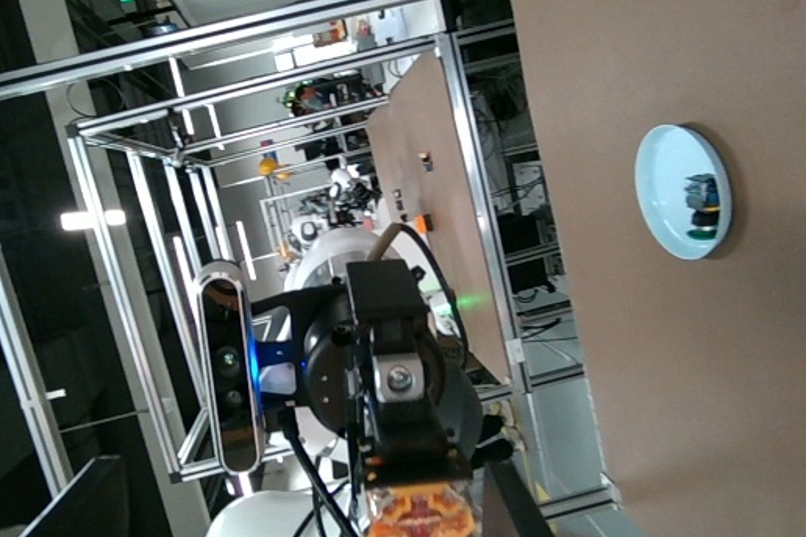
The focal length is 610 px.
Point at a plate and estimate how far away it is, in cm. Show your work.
Position in the image: (680, 175)
Edge pixels: (672, 125), (695, 259)
Size in the image = √((695 - 672)² + (259 - 125)²) = 136 px
Physical size ≈ 17.9 cm
Depth = focal length · physical size / size in the image = 610 · 17.9 / 136 = 80.3 cm
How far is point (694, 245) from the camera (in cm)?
79.2
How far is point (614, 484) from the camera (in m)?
1.307
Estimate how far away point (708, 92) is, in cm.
72.0
